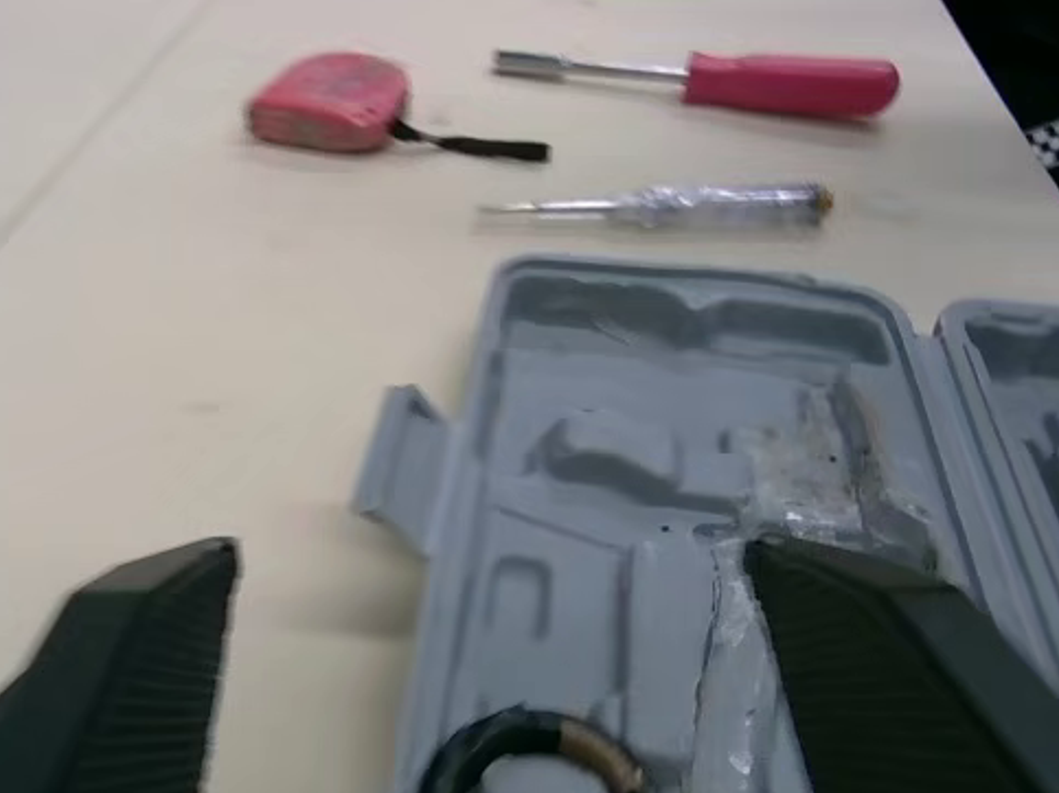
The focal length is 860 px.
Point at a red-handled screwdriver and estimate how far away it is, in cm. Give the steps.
Pixel: (788, 84)
Edges: (498, 72), (896, 90)
Size in pixels = √((896 − 498)² + (90 − 72)²) = 398 px
True size ≈ 18.1 cm
Distance = focal length × true size ÷ size in pixels = 860 × 18.1 ÷ 398 = 39.1 cm
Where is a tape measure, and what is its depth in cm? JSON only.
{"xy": [334, 104], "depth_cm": 35.2}
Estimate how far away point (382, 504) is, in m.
0.184
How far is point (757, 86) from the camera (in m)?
0.371
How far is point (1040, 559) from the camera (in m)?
0.192
